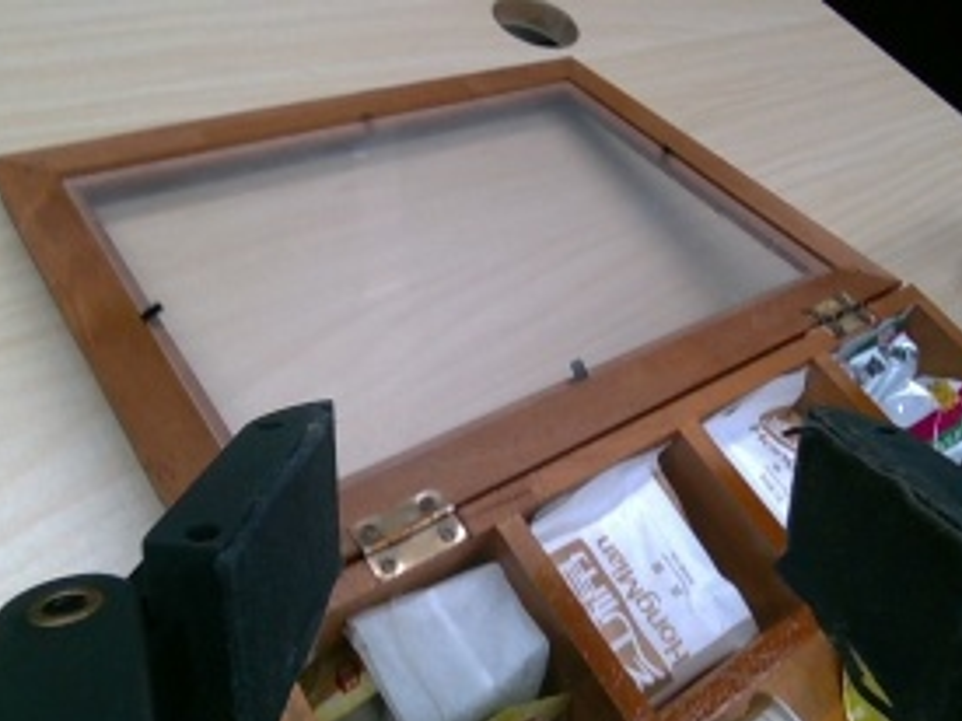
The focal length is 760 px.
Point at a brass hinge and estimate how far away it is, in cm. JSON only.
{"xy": [414, 533], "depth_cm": 17.5}
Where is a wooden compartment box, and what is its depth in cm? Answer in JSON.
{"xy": [295, 253], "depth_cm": 27.7}
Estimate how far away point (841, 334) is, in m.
0.251
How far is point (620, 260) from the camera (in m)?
0.321
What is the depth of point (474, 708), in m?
0.160
